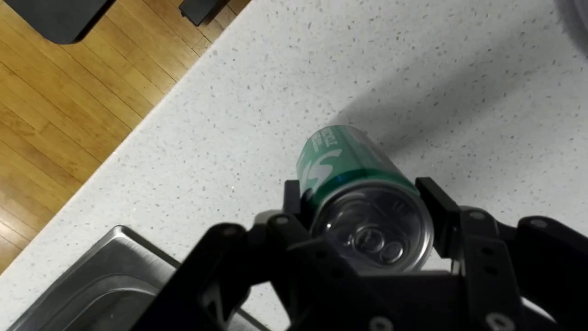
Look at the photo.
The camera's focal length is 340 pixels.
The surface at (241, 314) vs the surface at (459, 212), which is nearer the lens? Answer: When the surface at (241, 314) and the surface at (459, 212) are compared by distance to the camera, the closer is the surface at (459, 212).
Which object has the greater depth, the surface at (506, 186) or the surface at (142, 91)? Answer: Of the two, the surface at (506, 186) and the surface at (142, 91), the farther is the surface at (142, 91).
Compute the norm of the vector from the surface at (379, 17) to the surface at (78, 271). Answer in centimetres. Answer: Straight-line distance, the surface at (379, 17) to the surface at (78, 271): 33.4 centimetres.
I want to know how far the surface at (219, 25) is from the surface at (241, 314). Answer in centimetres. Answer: The surface at (241, 314) lies at a distance from the surface at (219, 25) of about 92.5 centimetres.
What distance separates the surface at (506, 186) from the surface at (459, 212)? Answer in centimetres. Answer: Straight-line distance, the surface at (506, 186) to the surface at (459, 212): 19.5 centimetres.
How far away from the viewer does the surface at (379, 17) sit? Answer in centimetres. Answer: Judging by eye, the surface at (379, 17) is 23.9 centimetres from the camera.
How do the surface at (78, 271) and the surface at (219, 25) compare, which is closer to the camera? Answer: Between the surface at (78, 271) and the surface at (219, 25), the one that comes first in depth is the surface at (78, 271).
